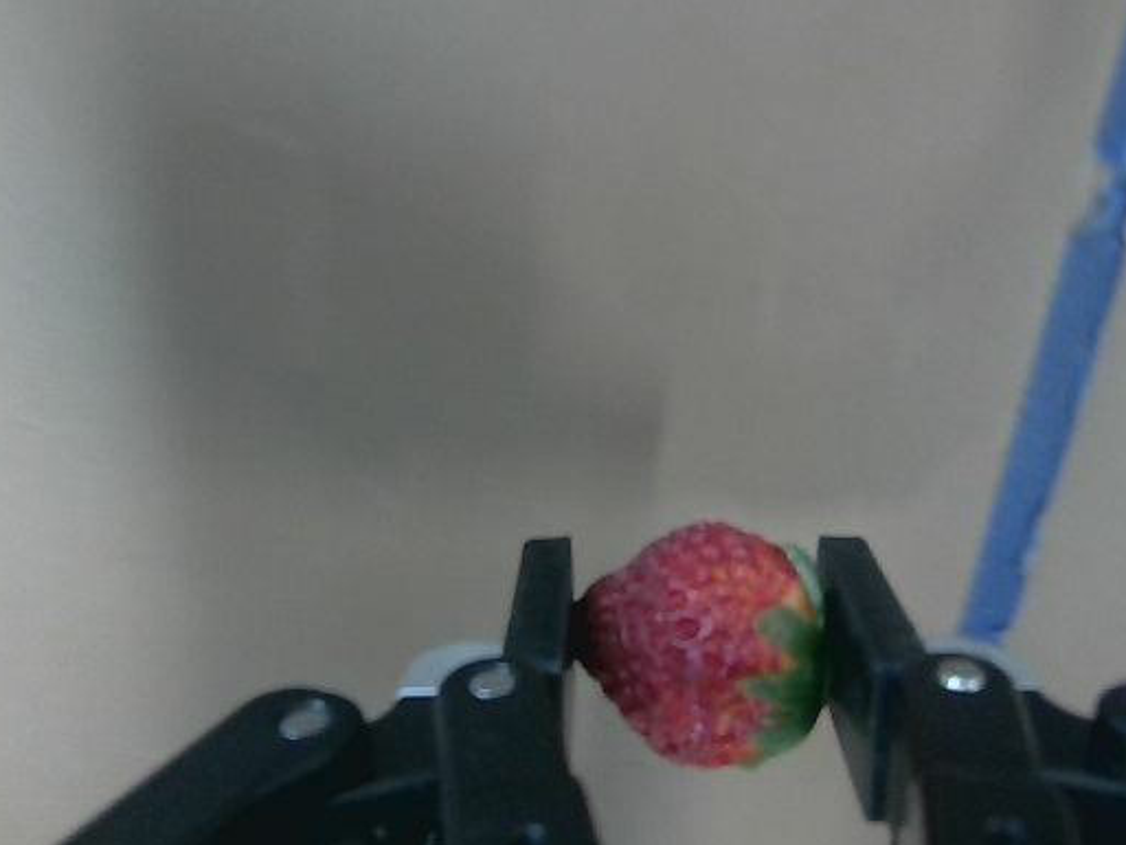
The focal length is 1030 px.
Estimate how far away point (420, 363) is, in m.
0.155
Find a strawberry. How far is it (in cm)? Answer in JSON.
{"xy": [696, 637], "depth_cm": 13.4}
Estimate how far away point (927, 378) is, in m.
0.156
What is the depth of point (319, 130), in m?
0.141
